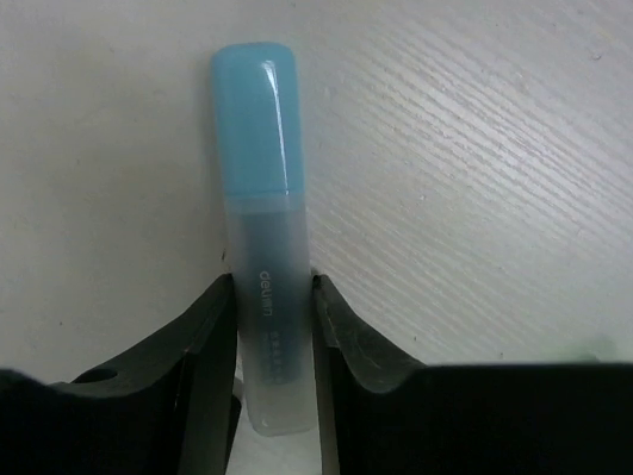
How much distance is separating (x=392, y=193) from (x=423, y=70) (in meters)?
0.037

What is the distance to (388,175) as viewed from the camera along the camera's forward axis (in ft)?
0.474

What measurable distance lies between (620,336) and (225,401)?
13.1 centimetres

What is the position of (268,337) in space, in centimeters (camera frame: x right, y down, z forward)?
(-1.4, 2.9, 13.9)

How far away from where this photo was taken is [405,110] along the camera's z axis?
0.141 metres

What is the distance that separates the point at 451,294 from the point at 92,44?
134mm

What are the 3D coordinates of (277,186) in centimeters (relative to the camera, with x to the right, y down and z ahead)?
(-1.1, -1.4, 13.0)

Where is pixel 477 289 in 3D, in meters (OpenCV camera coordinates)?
(0.051, 0.017, 0.154)

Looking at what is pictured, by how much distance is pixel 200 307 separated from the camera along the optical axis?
0.112m

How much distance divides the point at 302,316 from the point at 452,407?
0.110 metres

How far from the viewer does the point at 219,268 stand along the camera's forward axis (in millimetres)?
149

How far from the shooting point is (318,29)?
135 mm

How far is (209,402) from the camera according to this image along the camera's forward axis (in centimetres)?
9.1

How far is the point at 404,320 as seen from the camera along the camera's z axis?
0.507 ft

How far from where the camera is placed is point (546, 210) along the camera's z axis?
0.149 m

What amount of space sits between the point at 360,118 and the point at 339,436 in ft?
0.325

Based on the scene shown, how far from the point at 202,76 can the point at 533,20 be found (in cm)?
9.8

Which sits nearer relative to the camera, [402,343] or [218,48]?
[218,48]

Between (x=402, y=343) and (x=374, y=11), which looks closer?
(x=374, y=11)

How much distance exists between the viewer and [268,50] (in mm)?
124
